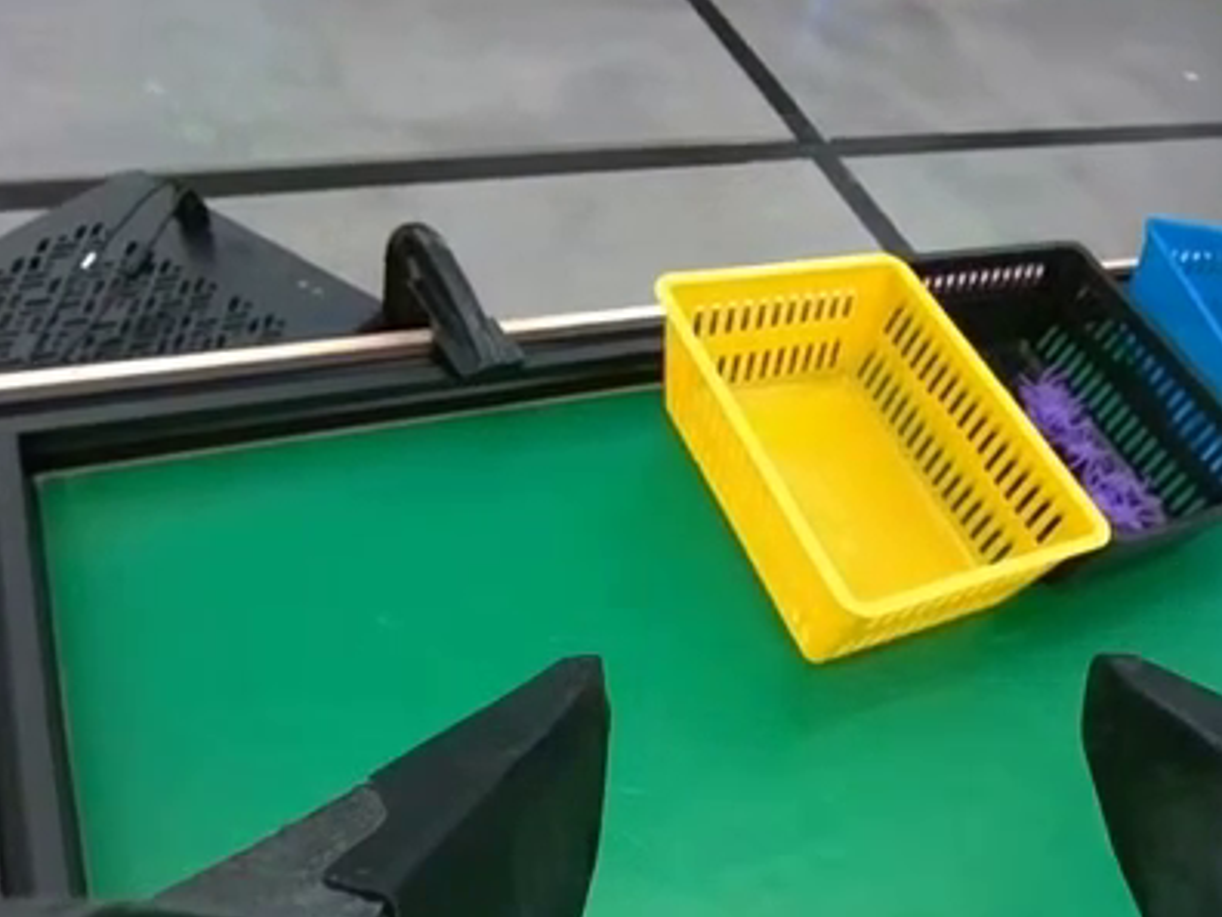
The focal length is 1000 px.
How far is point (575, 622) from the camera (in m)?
0.322
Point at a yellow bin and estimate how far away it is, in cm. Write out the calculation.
Location: (902, 495)
Edge pixels: (720, 502), (976, 358)
Apparent size = sqrt((976 - 720)^2 + (502 - 358)^2) = 294 px
Physical size: about 10.9 cm
Distance = focal length * physical size / apparent size = 1000 * 10.9 / 294 = 37.1 cm
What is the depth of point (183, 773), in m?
0.260
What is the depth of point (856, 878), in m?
0.297
